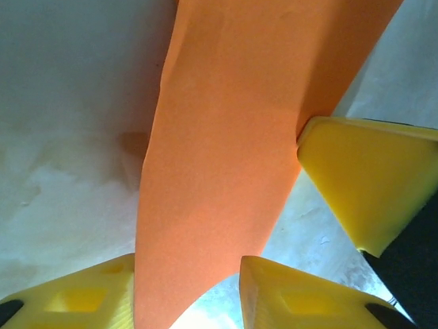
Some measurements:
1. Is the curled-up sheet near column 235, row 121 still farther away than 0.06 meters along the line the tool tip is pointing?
no
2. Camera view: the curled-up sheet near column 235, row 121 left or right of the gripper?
right
